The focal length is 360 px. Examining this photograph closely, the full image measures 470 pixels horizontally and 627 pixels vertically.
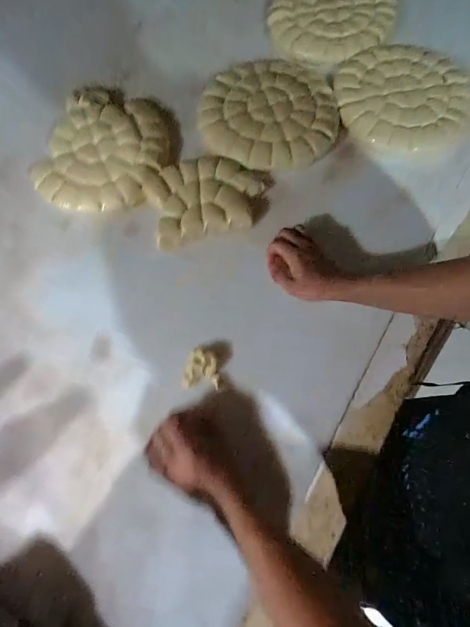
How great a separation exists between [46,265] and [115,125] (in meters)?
0.29

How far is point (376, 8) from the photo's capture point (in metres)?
0.71

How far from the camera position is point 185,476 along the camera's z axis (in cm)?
44.9

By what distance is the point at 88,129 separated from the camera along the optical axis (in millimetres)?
654

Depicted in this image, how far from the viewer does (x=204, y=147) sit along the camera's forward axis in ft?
2.19

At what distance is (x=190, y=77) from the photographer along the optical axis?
85.0 centimetres

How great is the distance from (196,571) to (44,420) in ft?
0.96

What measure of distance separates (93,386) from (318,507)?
0.36 metres

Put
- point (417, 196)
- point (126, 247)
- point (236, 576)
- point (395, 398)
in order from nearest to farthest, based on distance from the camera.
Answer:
point (236, 576)
point (395, 398)
point (126, 247)
point (417, 196)

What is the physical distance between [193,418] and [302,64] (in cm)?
68.6

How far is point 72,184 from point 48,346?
287 mm

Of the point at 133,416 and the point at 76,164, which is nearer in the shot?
the point at 133,416

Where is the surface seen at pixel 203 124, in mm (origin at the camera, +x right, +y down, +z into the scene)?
(-61, -364, 686)

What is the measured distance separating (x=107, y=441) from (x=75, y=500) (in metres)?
0.08

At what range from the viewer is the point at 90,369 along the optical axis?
1.747ft

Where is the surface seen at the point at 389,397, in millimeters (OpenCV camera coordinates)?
(227, 124, 524)

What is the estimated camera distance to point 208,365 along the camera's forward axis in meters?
0.53

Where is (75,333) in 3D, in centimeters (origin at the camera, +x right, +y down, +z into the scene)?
(-24.7, 3.1, 55.3)

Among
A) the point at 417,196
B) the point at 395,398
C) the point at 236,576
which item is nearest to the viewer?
the point at 236,576

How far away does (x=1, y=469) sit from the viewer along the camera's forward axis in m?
0.49

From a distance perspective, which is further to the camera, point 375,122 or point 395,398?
point 375,122

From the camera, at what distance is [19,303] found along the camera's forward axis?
0.57 metres

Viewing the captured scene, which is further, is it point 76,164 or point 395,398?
point 76,164
